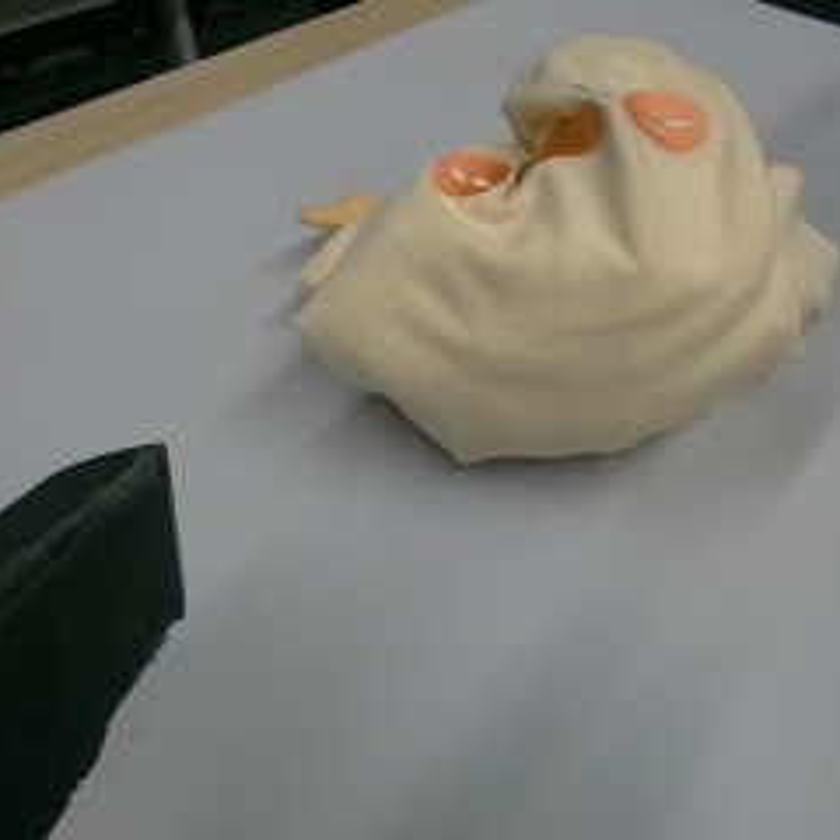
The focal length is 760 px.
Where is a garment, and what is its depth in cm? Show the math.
Location: (565, 285)
Endpoints: (381, 393), (758, 145)
Apparent span = sqrt((758 - 381)^2 + (393 - 145)^2) = 451 px
Actual span ≈ 13.6 cm
Distance = focal length * actual span / apparent span = 760 * 13.6 / 451 = 22.9 cm
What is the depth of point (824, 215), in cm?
37.0
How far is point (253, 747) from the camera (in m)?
0.192
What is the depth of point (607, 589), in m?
0.229
